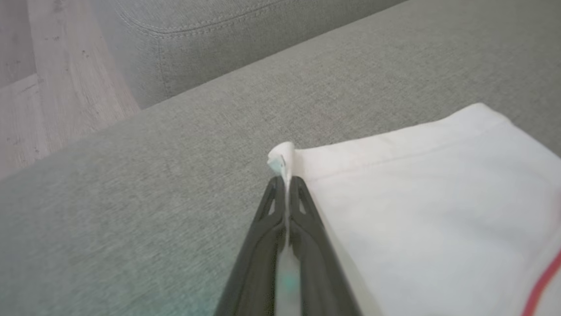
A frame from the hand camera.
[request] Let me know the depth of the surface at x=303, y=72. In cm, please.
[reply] About 15.8 centimeters.
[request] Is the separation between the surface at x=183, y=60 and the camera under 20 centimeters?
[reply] No.
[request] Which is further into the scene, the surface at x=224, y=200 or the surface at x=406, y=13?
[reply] The surface at x=406, y=13.
